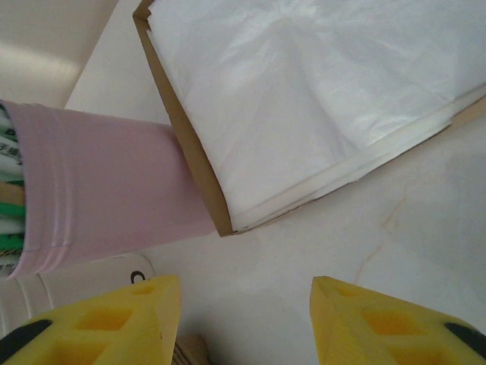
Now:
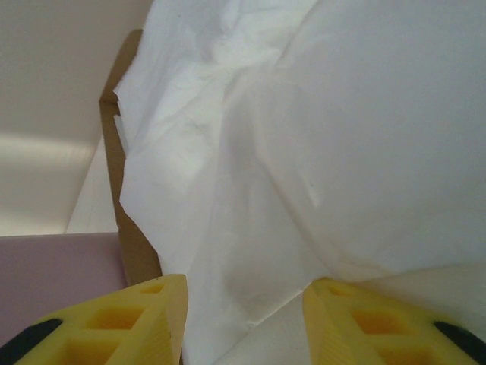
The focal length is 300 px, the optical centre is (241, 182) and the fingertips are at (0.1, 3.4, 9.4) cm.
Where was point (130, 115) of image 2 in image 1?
[168, 31]
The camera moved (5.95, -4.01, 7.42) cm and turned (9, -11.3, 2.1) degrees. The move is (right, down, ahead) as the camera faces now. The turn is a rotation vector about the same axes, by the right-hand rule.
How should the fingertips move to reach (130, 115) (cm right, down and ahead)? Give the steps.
Same point in image 1: (168, 31)
Lens distortion: small
With the camera's turn undone = (168, 31) rotated by (-9, 11.3, -2.1) degrees = (227, 91)
Shift in x = 227 - 130 = 97 px
Pixels from centre = 227 - 241 = -14 px
Depth = (focal length * move right - pixels from centre * move ahead) / shift = (300 * 5.95 - (-14) * 7.42) / 97 = (1785 - (-103.88)) / 97 = 1888.88 / 97 = 19.5 cm
Right of the camera = (x - centre x) * depth / focal length = (130 - 241) * 19.5 / 300 = -7.2 cm
Down from the camera = (y - centre y) * depth / focal length = (115 - 182) * 19.5 / 300 = -4.4 cm
From the fingertips = (right, down, depth) - fingertips = (-7.2, -4.4, 19.5) - (0.1, 3.4, 9.4) = (-7.3, -7.8, 10.1) cm
Between the fingers? no
